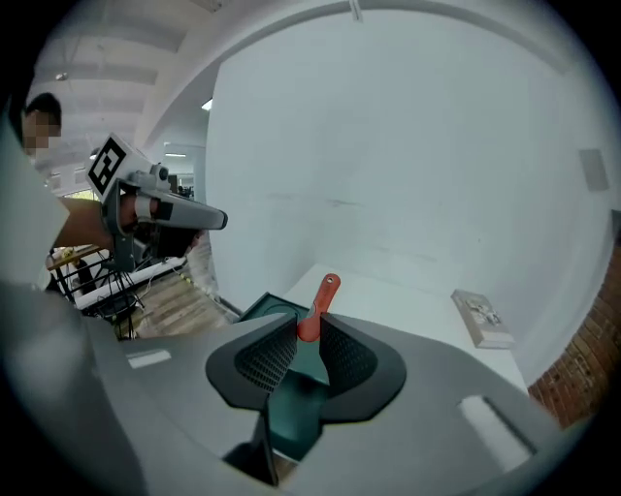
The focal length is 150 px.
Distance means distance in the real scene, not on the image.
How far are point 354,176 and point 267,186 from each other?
16.46 inches

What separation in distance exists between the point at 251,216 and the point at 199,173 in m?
4.520

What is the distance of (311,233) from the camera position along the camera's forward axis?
2.129 ft

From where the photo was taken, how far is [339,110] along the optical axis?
1.452ft

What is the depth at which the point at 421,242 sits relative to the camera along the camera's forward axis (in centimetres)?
46.6

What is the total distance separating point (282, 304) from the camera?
326 mm

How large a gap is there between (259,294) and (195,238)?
2.917ft

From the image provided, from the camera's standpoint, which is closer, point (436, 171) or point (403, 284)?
point (436, 171)

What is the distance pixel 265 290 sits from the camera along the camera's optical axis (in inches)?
35.95

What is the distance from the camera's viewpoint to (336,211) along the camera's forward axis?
22.64 inches

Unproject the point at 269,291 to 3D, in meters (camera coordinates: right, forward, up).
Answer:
(-0.273, 0.896, -0.299)

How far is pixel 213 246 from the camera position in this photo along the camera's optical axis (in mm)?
1056

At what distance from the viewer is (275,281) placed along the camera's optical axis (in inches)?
33.28

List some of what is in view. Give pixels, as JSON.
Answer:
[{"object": "box", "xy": [290, 387]}]

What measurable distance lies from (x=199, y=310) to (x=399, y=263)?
75.02 inches

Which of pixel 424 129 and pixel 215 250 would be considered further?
pixel 215 250

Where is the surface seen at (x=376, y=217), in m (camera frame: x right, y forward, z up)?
(0.242, 0.514, 0.101)

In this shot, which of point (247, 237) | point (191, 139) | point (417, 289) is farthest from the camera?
point (191, 139)
